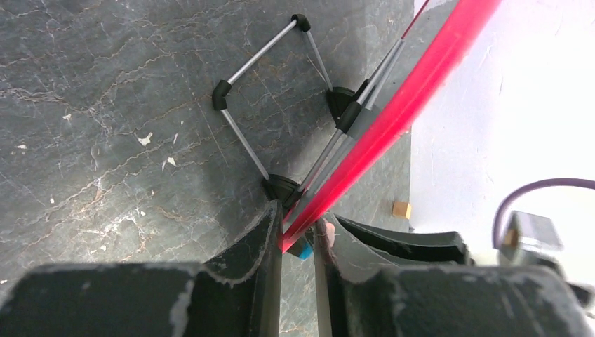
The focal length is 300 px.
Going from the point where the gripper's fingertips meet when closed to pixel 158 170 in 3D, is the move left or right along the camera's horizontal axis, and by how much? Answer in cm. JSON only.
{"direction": "left", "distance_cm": 10.2}

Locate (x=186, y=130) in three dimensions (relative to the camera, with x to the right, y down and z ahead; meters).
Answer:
(-0.089, -0.030, 0.234)

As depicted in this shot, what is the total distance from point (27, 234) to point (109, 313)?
0.19 m

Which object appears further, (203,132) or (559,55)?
(559,55)

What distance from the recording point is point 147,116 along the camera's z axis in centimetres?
20.8

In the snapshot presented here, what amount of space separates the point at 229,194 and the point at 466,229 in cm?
64.6

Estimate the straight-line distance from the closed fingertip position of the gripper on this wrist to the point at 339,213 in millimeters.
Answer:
313

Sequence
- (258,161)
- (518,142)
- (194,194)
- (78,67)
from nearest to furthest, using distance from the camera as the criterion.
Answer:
1. (78,67)
2. (194,194)
3. (258,161)
4. (518,142)

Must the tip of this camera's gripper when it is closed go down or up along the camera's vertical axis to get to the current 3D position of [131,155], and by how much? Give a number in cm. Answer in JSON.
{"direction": "up", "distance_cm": 2.8}

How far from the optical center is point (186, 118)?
233mm

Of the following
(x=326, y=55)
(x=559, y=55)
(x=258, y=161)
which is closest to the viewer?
(x=258, y=161)

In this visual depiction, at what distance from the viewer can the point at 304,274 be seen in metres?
0.39

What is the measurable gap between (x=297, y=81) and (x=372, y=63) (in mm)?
205

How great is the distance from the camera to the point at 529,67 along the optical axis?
57.2 cm

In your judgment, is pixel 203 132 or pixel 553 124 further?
pixel 553 124

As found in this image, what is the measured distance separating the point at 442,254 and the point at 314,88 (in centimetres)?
23.0

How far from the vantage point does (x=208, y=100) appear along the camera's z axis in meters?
0.25

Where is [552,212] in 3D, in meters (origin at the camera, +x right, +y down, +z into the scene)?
(0.507, 0.087, 0.608)

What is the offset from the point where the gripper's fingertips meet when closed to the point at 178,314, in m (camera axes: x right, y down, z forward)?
(-0.014, 0.000, -0.111)

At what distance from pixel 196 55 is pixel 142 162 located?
0.09 metres

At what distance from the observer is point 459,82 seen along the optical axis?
0.65m

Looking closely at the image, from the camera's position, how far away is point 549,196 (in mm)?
605

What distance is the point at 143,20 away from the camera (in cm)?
19.9

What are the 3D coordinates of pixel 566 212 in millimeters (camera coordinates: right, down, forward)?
(524, 85, 595)

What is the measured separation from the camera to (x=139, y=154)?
20.7 centimetres

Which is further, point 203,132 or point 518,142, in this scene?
point 518,142

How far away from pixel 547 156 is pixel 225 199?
2.094ft
